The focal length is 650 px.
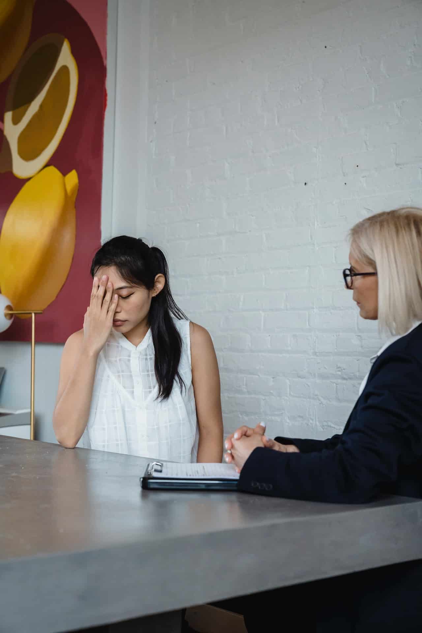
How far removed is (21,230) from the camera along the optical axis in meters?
3.56

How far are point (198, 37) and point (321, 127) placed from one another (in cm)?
91

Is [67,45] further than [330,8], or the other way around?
[67,45]

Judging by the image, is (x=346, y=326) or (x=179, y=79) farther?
(x=179, y=79)

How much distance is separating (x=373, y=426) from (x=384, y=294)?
26 centimetres

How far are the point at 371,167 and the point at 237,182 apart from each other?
2.15 ft

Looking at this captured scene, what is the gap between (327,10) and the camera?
7.85 ft

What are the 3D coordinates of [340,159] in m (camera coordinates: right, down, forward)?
(0.47, -0.56, 2.33)

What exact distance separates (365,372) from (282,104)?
1.10 meters

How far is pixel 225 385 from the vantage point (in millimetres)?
2725

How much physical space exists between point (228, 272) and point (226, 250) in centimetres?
10

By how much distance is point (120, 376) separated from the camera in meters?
1.92

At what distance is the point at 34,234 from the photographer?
138 inches

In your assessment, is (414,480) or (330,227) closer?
(414,480)

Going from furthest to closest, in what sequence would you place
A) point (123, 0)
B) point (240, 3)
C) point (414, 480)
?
1. point (123, 0)
2. point (240, 3)
3. point (414, 480)

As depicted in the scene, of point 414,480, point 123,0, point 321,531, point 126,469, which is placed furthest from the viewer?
point 123,0

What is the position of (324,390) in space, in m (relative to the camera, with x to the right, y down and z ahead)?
(0.41, 0.27, 2.35)

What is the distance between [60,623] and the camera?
680 millimetres

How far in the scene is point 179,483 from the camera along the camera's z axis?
1.08m

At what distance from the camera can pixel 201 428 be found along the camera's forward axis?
2008mm

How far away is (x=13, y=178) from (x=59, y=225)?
0.51 m

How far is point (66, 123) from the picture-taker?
3396mm

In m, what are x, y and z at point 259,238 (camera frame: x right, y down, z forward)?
(0.20, -0.31, 2.61)
